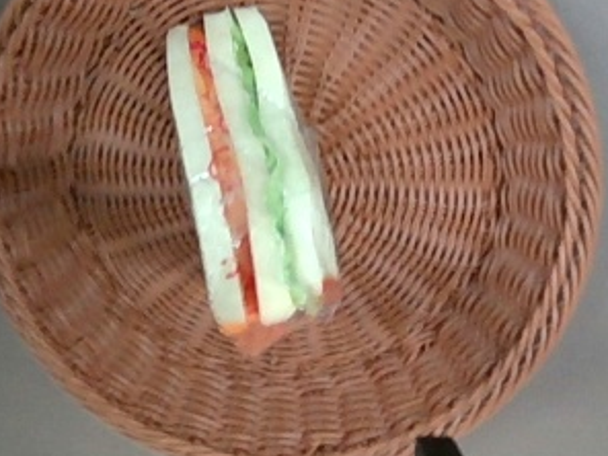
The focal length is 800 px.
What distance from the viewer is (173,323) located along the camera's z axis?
434 millimetres

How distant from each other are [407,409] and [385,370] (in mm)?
26

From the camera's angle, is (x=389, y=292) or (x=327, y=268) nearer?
(x=327, y=268)

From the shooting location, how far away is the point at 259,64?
345 mm

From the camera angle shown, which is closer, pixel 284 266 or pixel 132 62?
pixel 284 266

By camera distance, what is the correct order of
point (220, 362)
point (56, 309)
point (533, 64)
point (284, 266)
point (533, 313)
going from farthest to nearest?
point (220, 362)
point (56, 309)
point (533, 313)
point (533, 64)
point (284, 266)

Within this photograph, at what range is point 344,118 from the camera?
1.261 feet

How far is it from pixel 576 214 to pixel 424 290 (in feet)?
0.313

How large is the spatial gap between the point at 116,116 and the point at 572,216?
223 mm

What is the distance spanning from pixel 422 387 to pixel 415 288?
0.162ft

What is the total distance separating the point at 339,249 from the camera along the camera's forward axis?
0.407 m

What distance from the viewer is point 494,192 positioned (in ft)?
1.302

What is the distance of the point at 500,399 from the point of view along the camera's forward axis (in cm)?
37.9

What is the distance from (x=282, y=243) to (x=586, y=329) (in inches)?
7.92

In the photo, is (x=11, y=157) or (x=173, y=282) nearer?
(x=11, y=157)

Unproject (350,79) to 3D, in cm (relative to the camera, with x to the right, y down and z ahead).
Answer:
(2.2, -7.1, 37.8)

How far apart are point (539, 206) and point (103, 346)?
0.231m

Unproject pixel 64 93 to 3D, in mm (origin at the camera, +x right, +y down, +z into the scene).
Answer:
(-119, -67, 390)

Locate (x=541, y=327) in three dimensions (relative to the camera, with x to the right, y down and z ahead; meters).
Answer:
(0.107, 0.045, 0.365)

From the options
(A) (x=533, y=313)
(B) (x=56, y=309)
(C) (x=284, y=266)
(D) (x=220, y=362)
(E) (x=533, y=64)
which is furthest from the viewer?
(D) (x=220, y=362)

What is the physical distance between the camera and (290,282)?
0.303 metres

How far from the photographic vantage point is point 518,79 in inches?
13.81

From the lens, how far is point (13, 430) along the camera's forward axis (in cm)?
48.1
